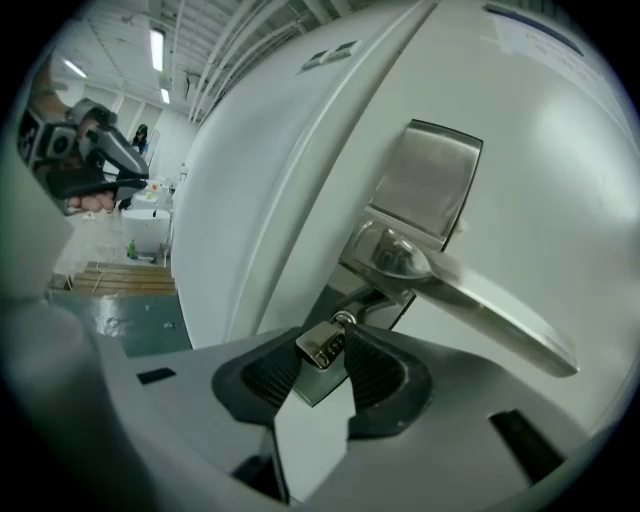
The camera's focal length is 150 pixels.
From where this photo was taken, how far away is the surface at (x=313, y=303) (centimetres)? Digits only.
16.1
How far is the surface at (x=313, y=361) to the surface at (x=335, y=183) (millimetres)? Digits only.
168
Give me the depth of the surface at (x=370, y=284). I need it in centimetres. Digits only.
12.5
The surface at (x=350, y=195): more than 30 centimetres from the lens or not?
No.
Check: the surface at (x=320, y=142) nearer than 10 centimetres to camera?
No.
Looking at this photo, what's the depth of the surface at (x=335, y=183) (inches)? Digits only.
6.2
